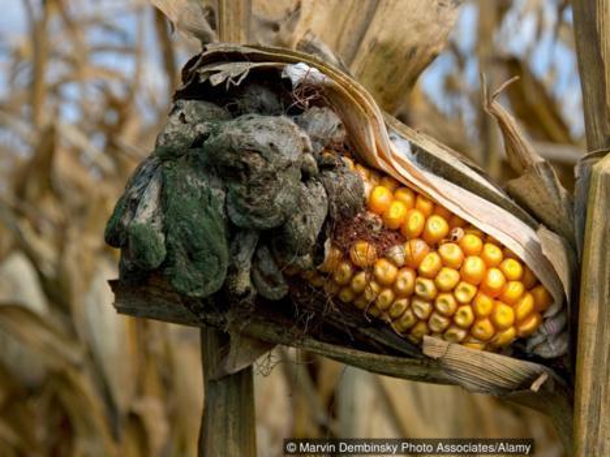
Query: State how much farther from the camera the point at (390, 30) is than the papery husk leaf near (389, 146). I need it in centimetres. Answer in JSON.
Result: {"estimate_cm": 7.2}
Query: I want to know how far the corn cob near (430, 272) is from the camera. I need it in centimetres. Answer in JSON.
Result: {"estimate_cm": 47.2}
Query: Depth estimate for the point at (572, 221), please. I need it in centimetres. Answer in JSON.
Result: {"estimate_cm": 49.8}
Query: Compute the depth of the green fungal mass near (235, 198) in camera coordinates. I need it in centimetres. Answer in JSON.
Result: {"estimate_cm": 44.1}
Query: How far does the papery husk leaf near (389, 146) sit from the green fungal mass near (235, 198)? I need it in centimetres. Answer in JSON.
Result: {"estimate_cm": 6.6}
Query: i need the depth for the point at (313, 326)
I need it in centimetres. Answer in JSON.
Result: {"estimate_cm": 49.2}
Query: Camera distance of the point at (266, 95)? I need it in centimetres. Answer in JSON.
Result: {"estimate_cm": 47.6}
Query: how far is the corn cob near (430, 272) from the point at (313, 326) in real life
I need it in centimetres. Answer in JSON.
Result: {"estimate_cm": 5.1}
